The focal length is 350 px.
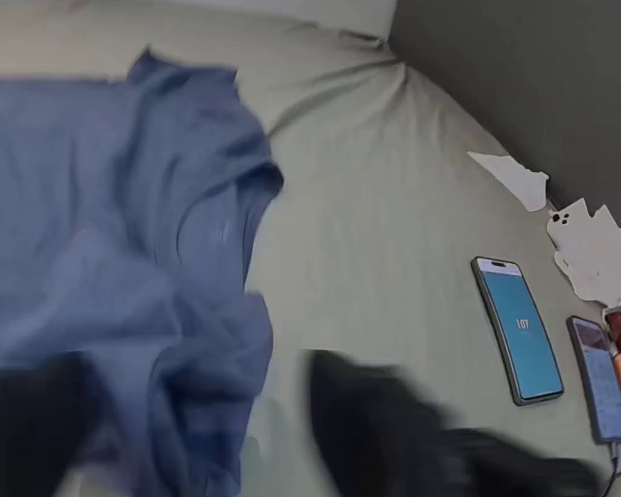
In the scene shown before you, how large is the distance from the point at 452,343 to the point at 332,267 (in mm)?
125

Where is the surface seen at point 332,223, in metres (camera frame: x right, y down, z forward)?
(0.022, -0.024, 0.342)

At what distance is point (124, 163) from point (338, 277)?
229 millimetres

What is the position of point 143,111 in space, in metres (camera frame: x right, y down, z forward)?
(-0.198, -0.167, 0.366)

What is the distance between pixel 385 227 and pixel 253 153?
16.6 centimetres

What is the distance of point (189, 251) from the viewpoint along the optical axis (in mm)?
258

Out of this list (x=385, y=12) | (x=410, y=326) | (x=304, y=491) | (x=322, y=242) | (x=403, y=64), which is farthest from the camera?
(x=385, y=12)

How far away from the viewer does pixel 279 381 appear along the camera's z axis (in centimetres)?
21.6

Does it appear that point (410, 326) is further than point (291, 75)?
No

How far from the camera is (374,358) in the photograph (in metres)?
0.252

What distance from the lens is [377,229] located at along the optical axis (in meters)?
0.358

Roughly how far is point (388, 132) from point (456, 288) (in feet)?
1.037

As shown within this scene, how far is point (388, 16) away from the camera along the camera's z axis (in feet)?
3.926

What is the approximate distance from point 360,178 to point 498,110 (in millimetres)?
520

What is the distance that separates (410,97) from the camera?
761mm

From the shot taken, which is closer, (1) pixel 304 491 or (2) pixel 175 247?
(1) pixel 304 491

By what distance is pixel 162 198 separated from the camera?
287 millimetres

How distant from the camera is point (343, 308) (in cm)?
27.4

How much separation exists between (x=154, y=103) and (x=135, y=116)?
0.170 ft

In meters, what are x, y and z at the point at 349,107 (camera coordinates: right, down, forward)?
(0.078, -0.244, 0.587)

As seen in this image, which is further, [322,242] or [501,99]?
[501,99]

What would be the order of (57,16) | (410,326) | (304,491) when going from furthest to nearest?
1. (57,16)
2. (410,326)
3. (304,491)

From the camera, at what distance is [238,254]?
0.273 metres
